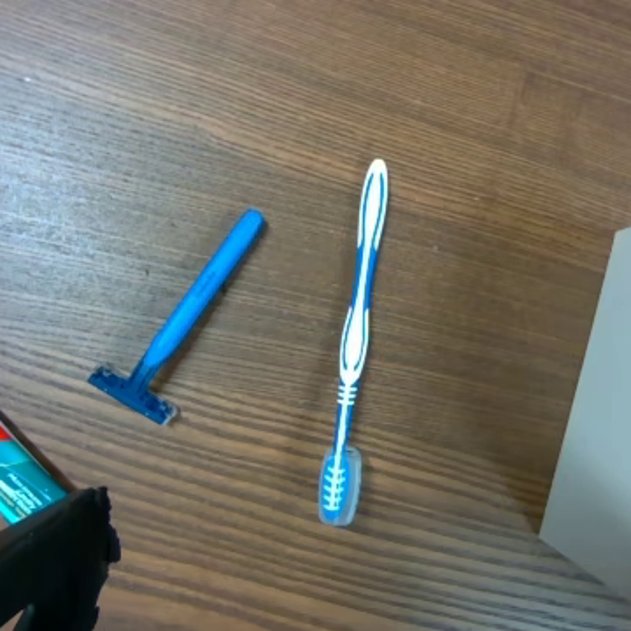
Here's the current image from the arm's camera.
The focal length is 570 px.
Q: If this photo were flipped top-to-bottom, which side of the blue razor at (128, 388) would the toothpaste tube at (11, 479) be on: right or left?
A: left
Q: To put the toothpaste tube at (11, 479) at the image centre by sliding the object itself, should it move left or right?
A: right
Q: If a printed copy of the photo were rotated by 180 degrees once, where would the blue razor at (128, 388) be, left or right?
A: right
